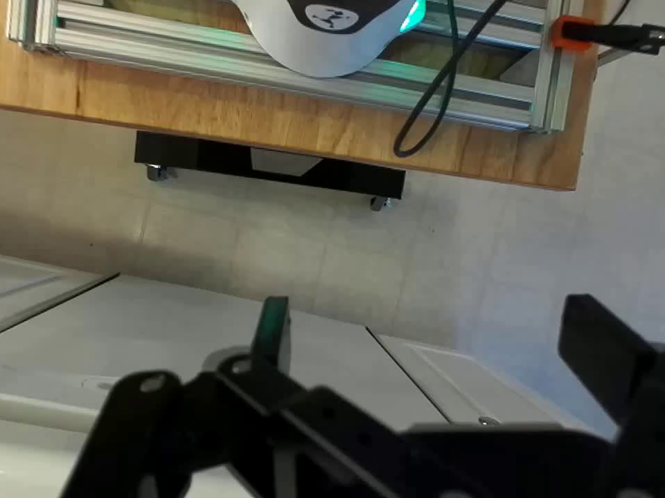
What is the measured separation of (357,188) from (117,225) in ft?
1.973

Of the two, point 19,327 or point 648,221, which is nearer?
point 19,327

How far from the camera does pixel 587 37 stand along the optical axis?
43.9cm

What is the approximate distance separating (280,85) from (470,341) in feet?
3.441

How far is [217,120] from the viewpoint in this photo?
49.0 centimetres

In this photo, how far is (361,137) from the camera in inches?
19.84

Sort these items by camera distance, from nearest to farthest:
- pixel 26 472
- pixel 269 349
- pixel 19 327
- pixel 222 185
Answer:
pixel 269 349 → pixel 26 472 → pixel 19 327 → pixel 222 185

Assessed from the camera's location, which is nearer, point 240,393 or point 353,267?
point 240,393

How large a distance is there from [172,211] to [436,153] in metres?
0.914

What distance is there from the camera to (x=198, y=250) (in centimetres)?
127.2

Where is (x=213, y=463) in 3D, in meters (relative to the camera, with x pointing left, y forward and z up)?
(0.027, 0.116, -0.049)

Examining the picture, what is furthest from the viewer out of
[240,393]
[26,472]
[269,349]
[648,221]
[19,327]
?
[648,221]

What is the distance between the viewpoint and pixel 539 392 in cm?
137.0

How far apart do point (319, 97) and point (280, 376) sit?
398 mm

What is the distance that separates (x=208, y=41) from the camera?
45.0 centimetres

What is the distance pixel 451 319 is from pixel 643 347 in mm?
1242

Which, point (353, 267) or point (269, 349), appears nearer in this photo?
point (269, 349)

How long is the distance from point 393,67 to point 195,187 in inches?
35.29

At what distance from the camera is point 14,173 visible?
1.217m

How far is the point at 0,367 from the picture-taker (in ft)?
1.627

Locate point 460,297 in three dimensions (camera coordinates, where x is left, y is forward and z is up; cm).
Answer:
(-33.5, 133.4, -12.7)

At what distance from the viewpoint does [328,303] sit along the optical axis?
1.304 meters

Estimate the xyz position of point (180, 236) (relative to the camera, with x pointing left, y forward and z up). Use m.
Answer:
(0.380, 1.267, 0.032)
